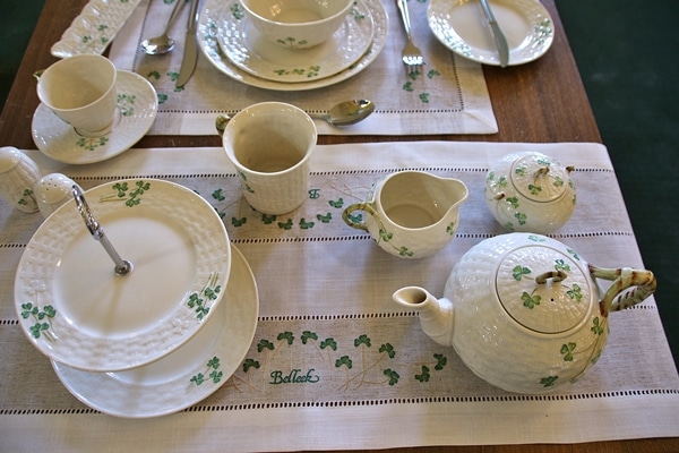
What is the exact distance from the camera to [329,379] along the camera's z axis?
0.62 meters

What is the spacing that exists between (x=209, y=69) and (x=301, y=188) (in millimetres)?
346

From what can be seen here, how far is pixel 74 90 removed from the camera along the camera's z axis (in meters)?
0.79

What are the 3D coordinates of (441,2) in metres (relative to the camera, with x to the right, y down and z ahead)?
(0.20, -0.43, 0.96)

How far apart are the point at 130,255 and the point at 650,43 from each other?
1.78m

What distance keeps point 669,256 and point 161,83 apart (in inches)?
50.2

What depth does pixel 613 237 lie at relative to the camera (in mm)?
733

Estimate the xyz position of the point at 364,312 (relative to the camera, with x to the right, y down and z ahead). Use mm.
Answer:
(35, 116, 671)

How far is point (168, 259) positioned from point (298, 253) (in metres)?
0.20

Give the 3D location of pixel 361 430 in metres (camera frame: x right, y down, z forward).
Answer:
(0.03, 0.25, 0.59)

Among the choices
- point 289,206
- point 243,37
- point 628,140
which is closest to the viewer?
point 289,206

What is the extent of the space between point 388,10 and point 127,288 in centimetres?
73

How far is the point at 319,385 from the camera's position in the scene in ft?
2.03

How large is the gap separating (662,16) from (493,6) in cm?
114

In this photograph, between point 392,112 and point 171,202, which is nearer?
point 171,202

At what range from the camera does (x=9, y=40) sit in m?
1.60

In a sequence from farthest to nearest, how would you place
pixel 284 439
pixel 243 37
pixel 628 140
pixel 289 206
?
pixel 628 140
pixel 243 37
pixel 289 206
pixel 284 439

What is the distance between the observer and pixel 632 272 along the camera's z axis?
1.62 feet

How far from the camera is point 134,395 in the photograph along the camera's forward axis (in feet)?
1.96

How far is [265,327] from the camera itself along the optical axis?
0.66 meters

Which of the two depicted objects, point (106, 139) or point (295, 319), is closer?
point (295, 319)

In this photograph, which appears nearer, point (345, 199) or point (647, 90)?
point (345, 199)

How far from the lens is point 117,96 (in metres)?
0.82
